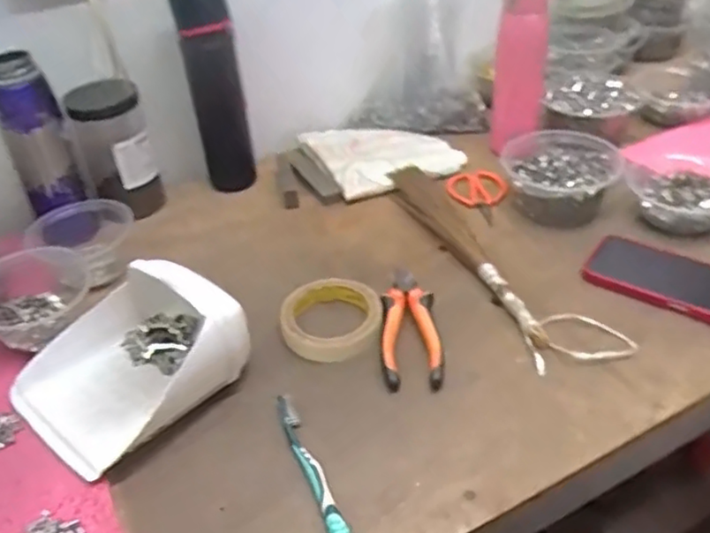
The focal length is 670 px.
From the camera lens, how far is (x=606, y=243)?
74.3 centimetres

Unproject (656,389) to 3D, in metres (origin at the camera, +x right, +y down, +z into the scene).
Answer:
(0.259, 0.106, 0.574)

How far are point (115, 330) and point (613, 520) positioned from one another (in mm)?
987

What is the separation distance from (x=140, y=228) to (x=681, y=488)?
106.9 cm

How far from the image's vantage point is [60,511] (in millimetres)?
503

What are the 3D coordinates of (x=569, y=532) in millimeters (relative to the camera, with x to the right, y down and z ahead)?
(370, 460, 1156)

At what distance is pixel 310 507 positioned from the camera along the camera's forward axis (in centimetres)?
50.0

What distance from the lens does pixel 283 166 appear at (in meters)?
0.883

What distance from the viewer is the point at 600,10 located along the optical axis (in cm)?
103.2

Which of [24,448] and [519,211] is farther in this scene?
[519,211]

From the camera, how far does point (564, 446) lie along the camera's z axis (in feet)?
1.753

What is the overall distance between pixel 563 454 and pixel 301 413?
215 mm

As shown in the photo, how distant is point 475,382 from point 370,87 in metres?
0.582

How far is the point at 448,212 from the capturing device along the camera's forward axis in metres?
0.777

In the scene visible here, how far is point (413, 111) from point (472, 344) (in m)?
0.432

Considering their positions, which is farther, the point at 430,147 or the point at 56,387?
the point at 430,147

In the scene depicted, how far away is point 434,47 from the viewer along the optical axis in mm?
956

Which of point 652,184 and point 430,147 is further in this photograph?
point 430,147

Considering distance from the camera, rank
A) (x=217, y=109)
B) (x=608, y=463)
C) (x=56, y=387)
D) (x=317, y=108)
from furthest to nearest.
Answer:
(x=317, y=108), (x=217, y=109), (x=56, y=387), (x=608, y=463)

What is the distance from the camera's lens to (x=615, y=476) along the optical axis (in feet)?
1.827

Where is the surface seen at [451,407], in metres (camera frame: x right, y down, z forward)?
(0.083, 0.121, 0.577)

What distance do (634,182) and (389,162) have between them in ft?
0.955

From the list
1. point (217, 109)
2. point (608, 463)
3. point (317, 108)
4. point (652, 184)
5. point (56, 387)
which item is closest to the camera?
point (608, 463)
